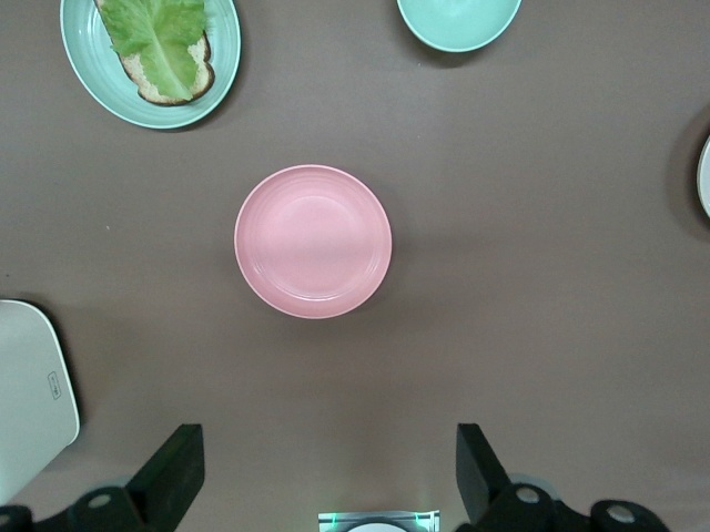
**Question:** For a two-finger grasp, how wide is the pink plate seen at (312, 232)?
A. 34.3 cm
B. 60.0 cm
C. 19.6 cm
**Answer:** C

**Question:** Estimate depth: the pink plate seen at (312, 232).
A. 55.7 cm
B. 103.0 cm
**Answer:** A

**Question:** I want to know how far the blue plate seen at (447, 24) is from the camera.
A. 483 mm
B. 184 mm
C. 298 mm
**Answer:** A

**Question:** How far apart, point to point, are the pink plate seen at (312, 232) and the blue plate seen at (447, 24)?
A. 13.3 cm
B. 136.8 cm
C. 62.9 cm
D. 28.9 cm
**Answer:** D

